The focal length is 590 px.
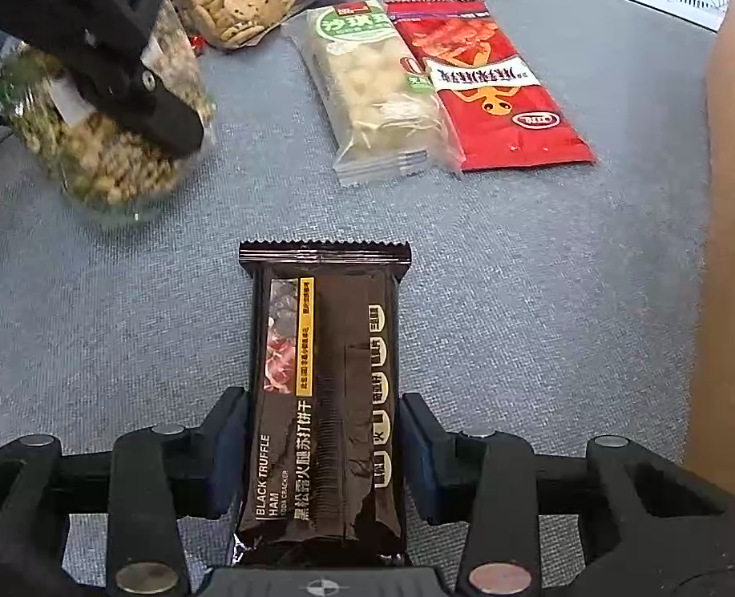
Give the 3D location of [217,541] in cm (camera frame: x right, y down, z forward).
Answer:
(-3.5, 5.9, 13.4)

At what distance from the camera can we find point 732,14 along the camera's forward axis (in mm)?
247

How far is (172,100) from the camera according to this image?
170 mm

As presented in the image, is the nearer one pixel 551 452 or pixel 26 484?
pixel 26 484

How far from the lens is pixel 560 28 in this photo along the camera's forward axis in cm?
31.3

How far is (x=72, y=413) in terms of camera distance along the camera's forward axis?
172mm

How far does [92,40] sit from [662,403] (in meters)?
0.198

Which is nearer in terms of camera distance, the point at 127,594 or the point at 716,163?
the point at 127,594

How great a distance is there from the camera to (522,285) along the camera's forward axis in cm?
20.5

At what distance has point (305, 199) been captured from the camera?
9.00 inches

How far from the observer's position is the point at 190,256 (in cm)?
21.2

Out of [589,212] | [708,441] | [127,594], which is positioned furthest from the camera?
[589,212]

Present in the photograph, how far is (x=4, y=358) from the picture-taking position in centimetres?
18.2

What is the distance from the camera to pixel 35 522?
6.6cm

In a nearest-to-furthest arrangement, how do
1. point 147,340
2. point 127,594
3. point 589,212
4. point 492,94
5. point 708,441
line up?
1. point 127,594
2. point 708,441
3. point 147,340
4. point 589,212
5. point 492,94

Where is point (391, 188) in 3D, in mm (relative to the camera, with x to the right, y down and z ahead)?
(10, -43, 233)

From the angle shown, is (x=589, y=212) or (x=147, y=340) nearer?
(x=147, y=340)

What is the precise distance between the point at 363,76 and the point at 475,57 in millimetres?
74

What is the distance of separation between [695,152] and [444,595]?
262 millimetres

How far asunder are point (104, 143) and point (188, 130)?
0.028 metres

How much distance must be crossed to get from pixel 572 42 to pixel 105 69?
261 millimetres

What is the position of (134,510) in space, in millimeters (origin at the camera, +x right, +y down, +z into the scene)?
(-30, 28, 71)

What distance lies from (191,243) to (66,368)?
6.6 centimetres
